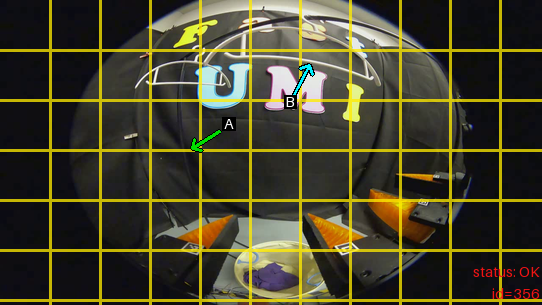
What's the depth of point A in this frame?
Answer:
0.622 m
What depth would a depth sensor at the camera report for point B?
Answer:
0.514 m
